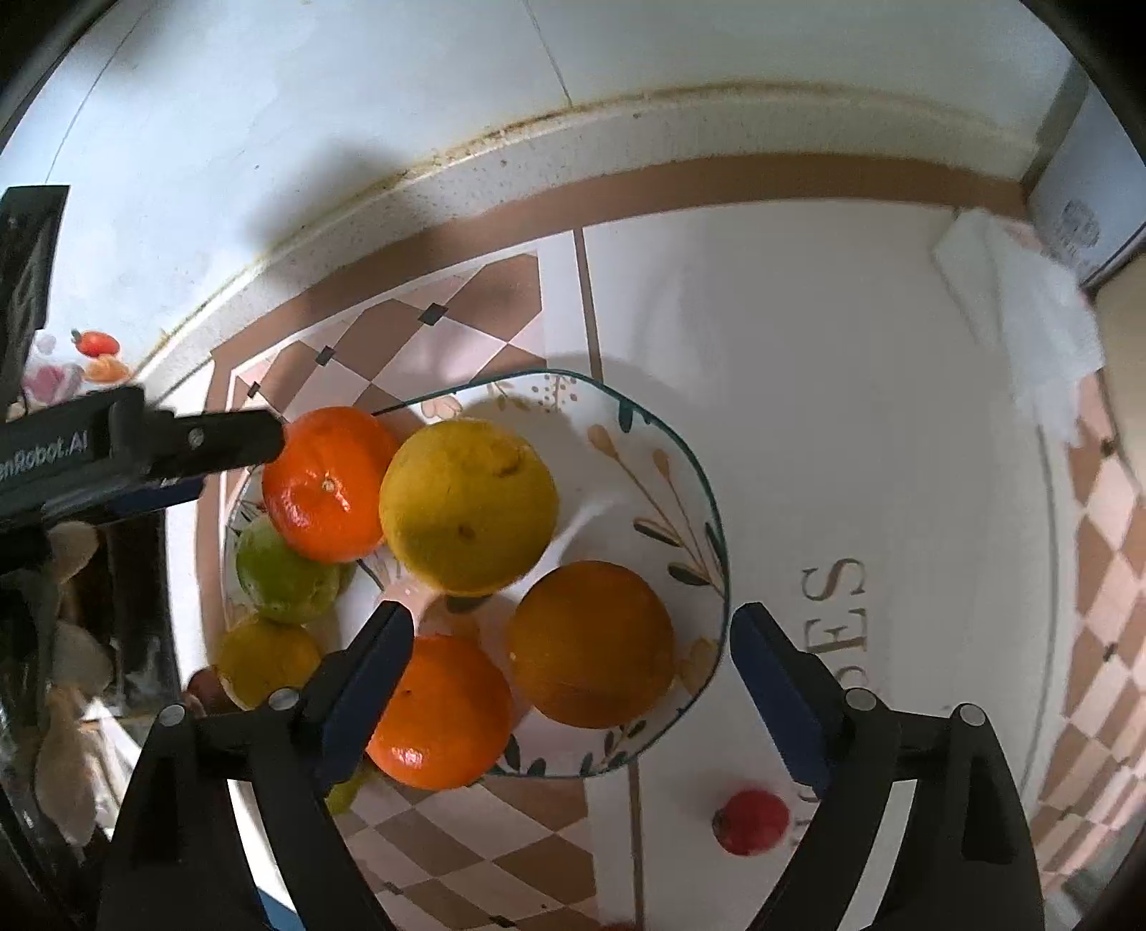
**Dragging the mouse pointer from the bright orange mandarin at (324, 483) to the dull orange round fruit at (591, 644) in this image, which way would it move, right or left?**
right

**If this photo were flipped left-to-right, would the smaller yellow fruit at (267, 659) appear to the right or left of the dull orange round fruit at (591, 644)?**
right

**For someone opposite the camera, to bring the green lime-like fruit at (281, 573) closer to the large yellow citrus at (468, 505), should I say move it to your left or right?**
left

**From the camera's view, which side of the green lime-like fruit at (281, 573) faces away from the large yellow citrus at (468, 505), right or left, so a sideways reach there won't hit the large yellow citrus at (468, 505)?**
left

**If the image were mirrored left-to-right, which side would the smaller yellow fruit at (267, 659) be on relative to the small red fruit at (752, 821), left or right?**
right

